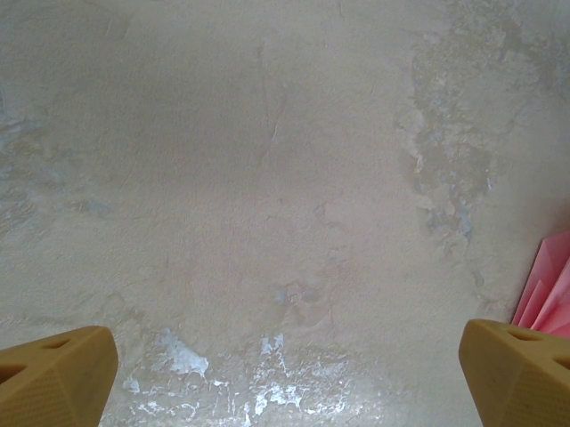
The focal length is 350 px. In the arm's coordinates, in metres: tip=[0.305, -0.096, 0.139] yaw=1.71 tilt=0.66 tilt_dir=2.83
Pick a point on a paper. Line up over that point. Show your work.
Paper: pixel (543, 310)
Spot straight below the gripper: (217, 291)
Offset right in the picture ≈ 0.261 m
Offset up in the picture ≈ -0.021 m
Picture right, in the arm's axes = (cos(yaw), sin(yaw)) = (cos(1.71), sin(1.71)) = (-0.139, 0.990)
Picture up, in the arm's axes = (-sin(yaw), cos(yaw)) = (-0.990, -0.139)
Move = offset right · picture right + offset up · picture up = 0.261 · (-0.139, 0.990) + (-0.021) · (-0.990, -0.139) = (-0.015, 0.261) m
Target = tip + move = (0.305, -0.096) + (-0.015, 0.261) = (0.290, 0.165) m
Length of the move = √((-0.015)² + 0.261²) = 0.261 m
Lined up before the move (within 0.02 m)? 0.261 ≥ 0.02, so no
